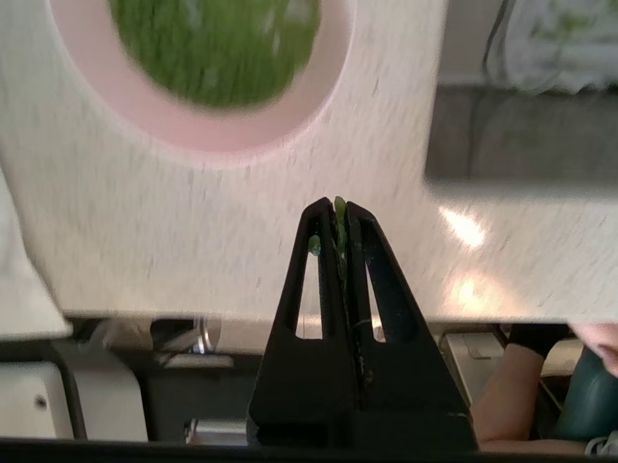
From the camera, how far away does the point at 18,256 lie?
0.885 ft

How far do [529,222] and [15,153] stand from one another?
0.313 meters

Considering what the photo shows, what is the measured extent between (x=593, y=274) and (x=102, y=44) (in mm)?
324

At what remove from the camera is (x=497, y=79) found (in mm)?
403

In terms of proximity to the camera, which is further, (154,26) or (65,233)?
(65,233)

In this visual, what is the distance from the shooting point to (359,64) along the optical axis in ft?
0.724

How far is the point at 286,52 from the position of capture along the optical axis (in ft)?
0.685

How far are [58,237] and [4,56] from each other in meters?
0.108

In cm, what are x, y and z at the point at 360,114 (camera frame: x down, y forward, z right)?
(-6.5, 23.3, 2.8)

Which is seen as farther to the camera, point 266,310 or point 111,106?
point 266,310

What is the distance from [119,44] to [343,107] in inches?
4.63

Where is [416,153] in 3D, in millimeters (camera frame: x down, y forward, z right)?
(-45, 243, 61)

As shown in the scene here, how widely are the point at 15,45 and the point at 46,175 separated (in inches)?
2.79

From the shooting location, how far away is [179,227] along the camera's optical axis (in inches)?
10.31

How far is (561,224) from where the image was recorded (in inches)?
10.56

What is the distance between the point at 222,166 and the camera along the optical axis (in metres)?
0.244

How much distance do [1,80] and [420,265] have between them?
26.7 centimetres

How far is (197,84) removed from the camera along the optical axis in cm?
21.3

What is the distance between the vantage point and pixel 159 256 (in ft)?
0.894

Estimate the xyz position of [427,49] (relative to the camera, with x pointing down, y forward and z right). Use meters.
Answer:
(-0.095, 0.219, 0.062)

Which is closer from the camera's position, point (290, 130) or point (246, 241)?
point (290, 130)
